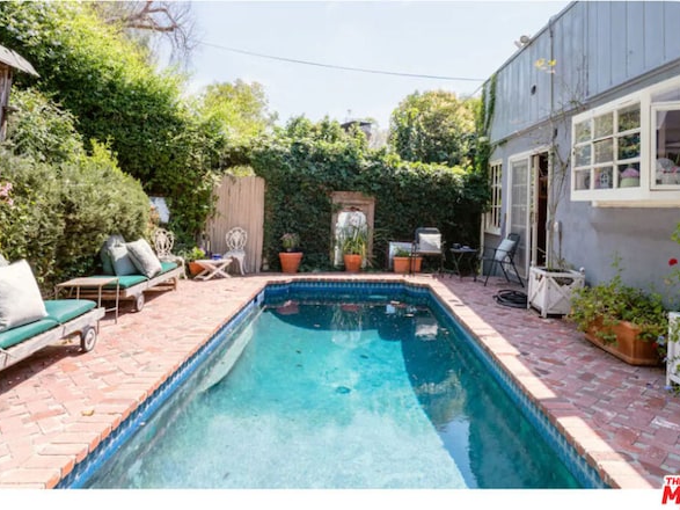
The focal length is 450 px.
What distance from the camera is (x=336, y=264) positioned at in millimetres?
9907

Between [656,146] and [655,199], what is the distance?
465mm

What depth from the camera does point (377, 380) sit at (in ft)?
13.7

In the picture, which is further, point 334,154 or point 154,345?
point 334,154

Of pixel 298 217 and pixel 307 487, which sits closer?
pixel 307 487

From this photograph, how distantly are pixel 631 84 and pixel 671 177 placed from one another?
1723 mm

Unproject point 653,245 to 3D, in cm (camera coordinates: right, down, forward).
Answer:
(314, -10, 443)

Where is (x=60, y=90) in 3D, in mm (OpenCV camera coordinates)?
(-4780, -2807, 7697)

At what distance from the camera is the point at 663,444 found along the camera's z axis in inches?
97.2

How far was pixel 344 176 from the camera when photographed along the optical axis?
966cm

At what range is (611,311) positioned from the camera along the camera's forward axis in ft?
13.6

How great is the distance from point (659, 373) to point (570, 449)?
166 centimetres

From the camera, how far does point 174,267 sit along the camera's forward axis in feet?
22.3

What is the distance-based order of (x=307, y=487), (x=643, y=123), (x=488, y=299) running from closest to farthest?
(x=307, y=487) < (x=643, y=123) < (x=488, y=299)

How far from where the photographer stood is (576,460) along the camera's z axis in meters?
2.50

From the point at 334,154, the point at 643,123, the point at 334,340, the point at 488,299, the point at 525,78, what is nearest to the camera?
the point at 643,123

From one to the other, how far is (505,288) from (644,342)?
3.95 m

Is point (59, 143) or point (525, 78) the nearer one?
point (59, 143)

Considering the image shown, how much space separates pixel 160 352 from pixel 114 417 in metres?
1.29

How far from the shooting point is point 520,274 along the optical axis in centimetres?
821

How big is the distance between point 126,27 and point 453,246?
11.0 meters

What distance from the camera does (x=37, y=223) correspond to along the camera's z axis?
4.62 meters

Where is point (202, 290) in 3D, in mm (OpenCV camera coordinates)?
(-2195, 563, 7138)
